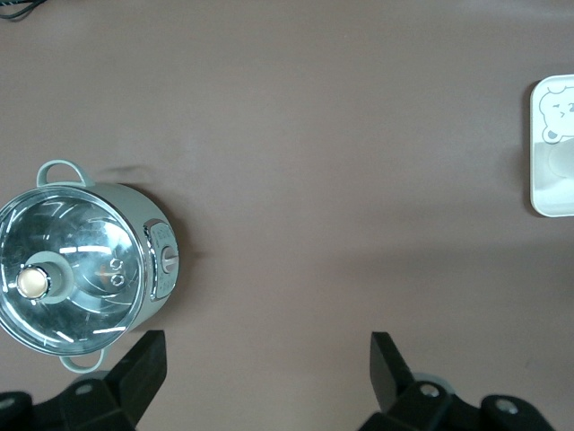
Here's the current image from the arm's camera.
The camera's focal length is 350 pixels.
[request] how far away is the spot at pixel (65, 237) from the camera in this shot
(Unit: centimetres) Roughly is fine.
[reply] The camera is 54 cm from the spot at pixel (65, 237).
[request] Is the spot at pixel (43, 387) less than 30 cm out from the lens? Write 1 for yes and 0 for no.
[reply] 0
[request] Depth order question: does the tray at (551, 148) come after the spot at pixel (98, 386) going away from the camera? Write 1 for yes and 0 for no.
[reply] 1
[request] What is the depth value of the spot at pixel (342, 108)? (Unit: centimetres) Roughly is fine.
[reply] Roughly 57 cm.
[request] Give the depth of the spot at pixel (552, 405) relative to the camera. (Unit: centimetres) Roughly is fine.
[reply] Roughly 59 cm.
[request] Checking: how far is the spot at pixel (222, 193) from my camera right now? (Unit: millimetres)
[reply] 594 mm, roughly.
